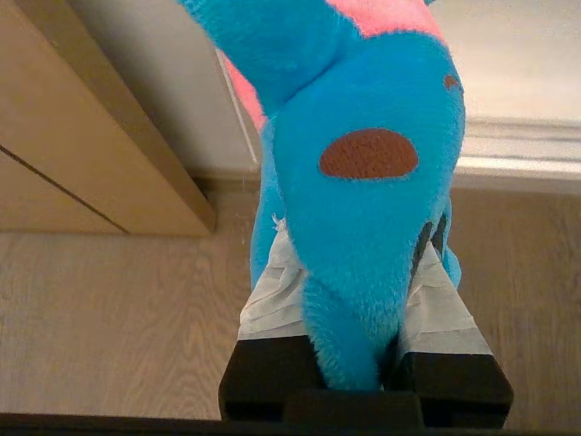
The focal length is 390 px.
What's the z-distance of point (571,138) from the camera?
65.6 centimeters
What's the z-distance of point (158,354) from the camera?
64.2 centimeters
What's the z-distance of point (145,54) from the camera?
43.8 centimeters
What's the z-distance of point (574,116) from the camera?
66.0 centimeters
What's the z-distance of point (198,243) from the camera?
69.9 centimeters
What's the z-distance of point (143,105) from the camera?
52.2 centimeters
